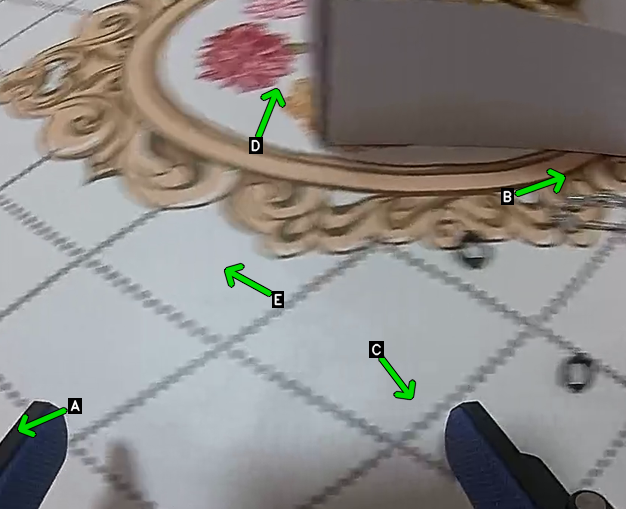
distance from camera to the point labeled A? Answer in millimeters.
85 mm.
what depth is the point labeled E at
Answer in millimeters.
154 mm.
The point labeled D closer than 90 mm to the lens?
Nope.
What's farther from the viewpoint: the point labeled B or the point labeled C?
The point labeled B.
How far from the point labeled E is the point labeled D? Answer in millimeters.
82 mm.
